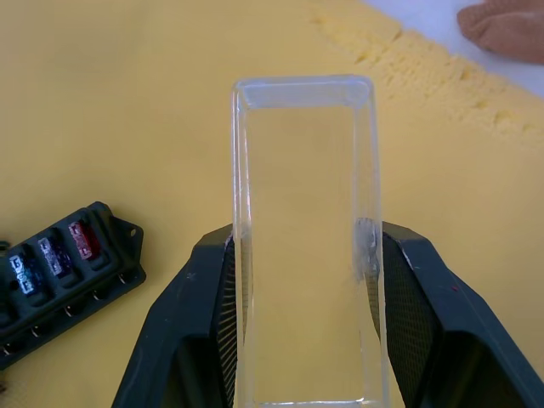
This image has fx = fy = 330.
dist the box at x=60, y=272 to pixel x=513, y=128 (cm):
27.6
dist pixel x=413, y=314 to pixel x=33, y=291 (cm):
16.2
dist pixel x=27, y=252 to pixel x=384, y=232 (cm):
16.3
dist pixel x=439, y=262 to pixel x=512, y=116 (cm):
20.6
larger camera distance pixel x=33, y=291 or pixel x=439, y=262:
pixel x=33, y=291
